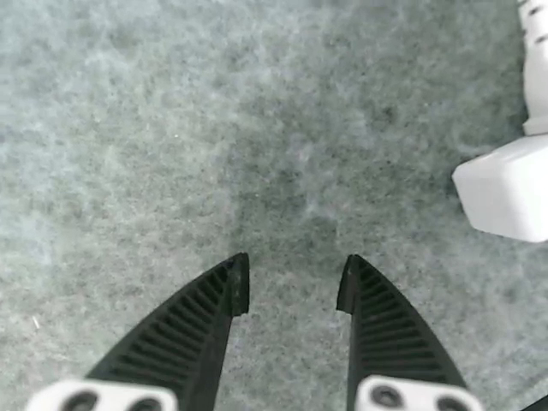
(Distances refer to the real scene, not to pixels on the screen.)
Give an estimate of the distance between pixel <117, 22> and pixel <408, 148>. 9.2 cm
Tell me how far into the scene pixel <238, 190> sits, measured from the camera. 12.3 cm
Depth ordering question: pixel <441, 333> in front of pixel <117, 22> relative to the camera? no
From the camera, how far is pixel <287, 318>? 13.5 cm
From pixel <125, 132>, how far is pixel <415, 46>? 8.9 cm
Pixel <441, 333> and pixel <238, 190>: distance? 8.7 cm
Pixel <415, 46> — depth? 11.2 cm
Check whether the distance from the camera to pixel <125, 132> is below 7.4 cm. no
